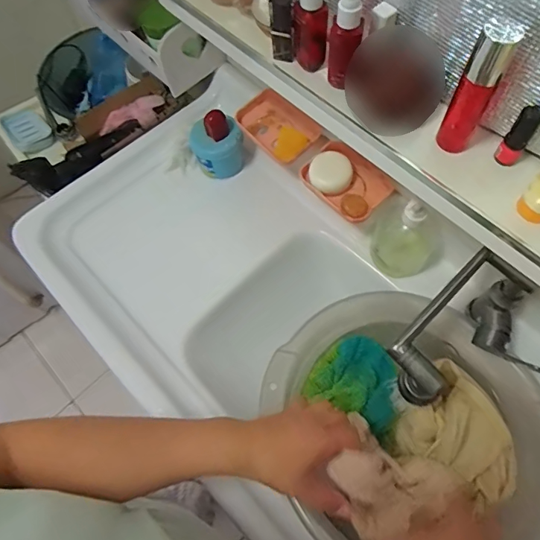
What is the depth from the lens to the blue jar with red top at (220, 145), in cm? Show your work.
Edge pixels: (217, 110), (217, 179)
Actual size across the view ≈ 11.6 cm
Size in pixels = 179 - 110 = 69 px
Focal length ≈ 450 px
Depth = focal length × actual size / size in pixels = 450 × 11.6 / 69 = 75.7 cm
